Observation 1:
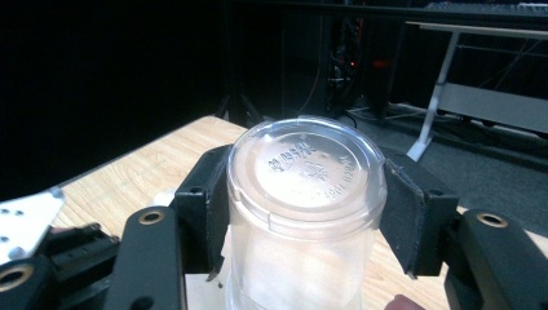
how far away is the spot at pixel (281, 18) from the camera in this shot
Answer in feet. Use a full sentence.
The spot at pixel (281, 18) is at a depth of 4.8 ft.
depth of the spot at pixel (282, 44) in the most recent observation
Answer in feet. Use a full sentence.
Measured from the camera, the spot at pixel (282, 44) in the most recent observation is 5.0 ft away.
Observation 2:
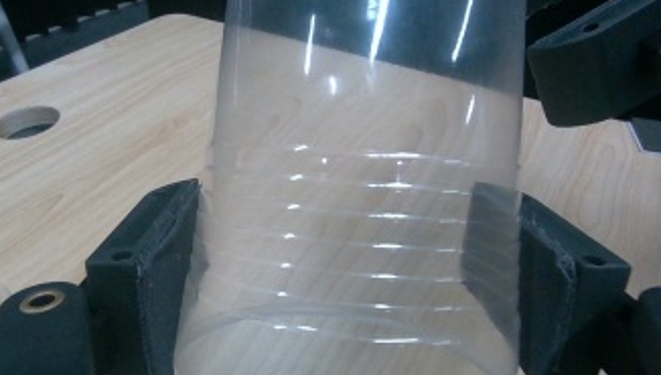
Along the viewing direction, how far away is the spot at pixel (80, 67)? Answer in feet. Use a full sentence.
The spot at pixel (80, 67) is at a depth of 1.3 ft.
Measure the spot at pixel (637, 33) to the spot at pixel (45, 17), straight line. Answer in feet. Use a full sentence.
The real-world distance between the spot at pixel (637, 33) and the spot at pixel (45, 17) is approximately 7.9 ft.
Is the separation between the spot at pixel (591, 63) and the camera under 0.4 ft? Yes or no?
yes
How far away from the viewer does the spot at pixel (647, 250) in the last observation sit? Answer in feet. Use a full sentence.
Along the camera's viewing axis, the spot at pixel (647, 250) in the last observation is 0.8 ft out.
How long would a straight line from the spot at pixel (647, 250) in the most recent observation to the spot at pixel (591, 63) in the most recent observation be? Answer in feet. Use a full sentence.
The distance from the spot at pixel (647, 250) in the most recent observation to the spot at pixel (591, 63) in the most recent observation is 0.7 ft.
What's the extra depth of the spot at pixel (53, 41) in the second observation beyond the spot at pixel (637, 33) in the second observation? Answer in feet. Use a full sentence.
The front-to-back separation from the spot at pixel (637, 33) in the second observation back to the spot at pixel (53, 41) in the second observation is 6.2 ft.
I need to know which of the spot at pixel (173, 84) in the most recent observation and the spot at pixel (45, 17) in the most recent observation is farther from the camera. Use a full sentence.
Of the pair the spot at pixel (173, 84) in the most recent observation and the spot at pixel (45, 17) in the most recent observation, the one farther out is the spot at pixel (45, 17) in the most recent observation.
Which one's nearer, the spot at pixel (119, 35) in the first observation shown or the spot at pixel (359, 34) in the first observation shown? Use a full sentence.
Between the spot at pixel (119, 35) in the first observation shown and the spot at pixel (359, 34) in the first observation shown, the one more in the foreground is the spot at pixel (119, 35) in the first observation shown.
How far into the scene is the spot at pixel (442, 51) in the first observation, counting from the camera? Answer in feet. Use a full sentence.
Looking through the camera, the spot at pixel (442, 51) in the first observation is about 5.8 ft away.
